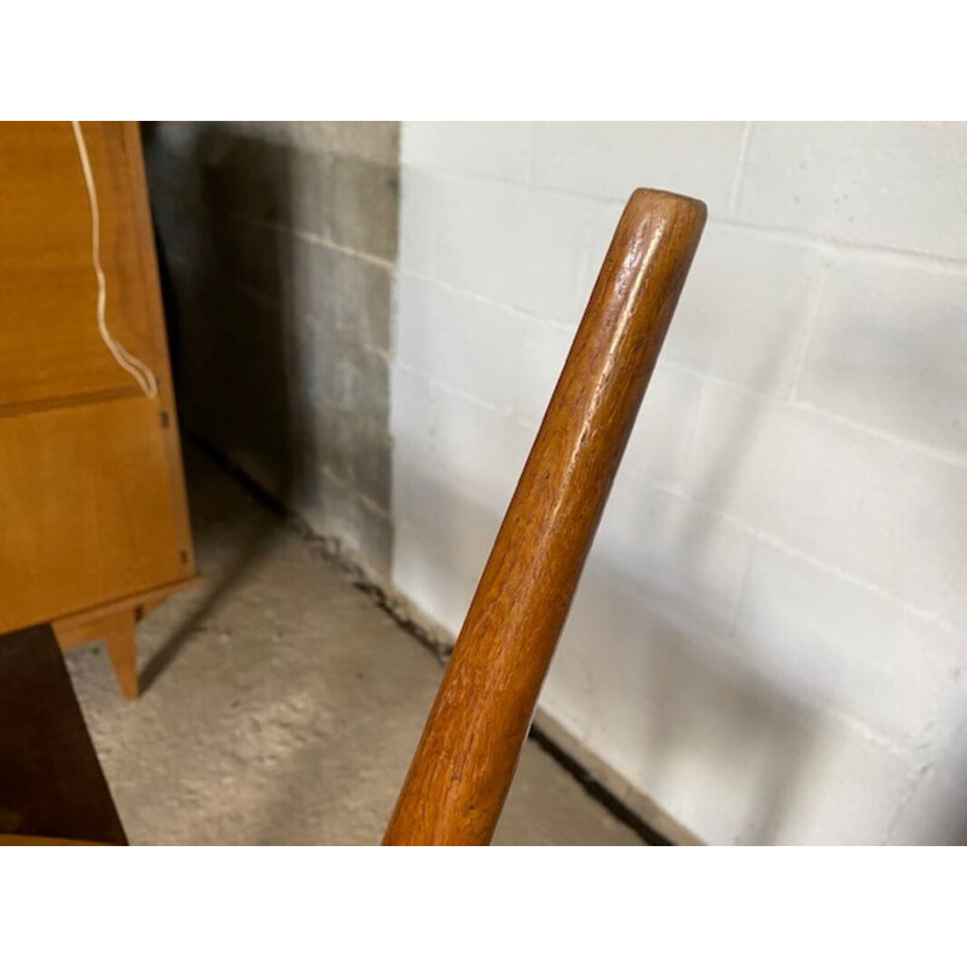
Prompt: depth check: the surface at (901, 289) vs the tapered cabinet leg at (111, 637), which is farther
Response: The tapered cabinet leg at (111, 637).

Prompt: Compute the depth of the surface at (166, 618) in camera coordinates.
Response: 190 cm.

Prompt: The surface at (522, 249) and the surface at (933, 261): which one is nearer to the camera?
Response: The surface at (933, 261).

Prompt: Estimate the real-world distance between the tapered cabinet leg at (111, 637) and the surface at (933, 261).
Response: 125 cm.

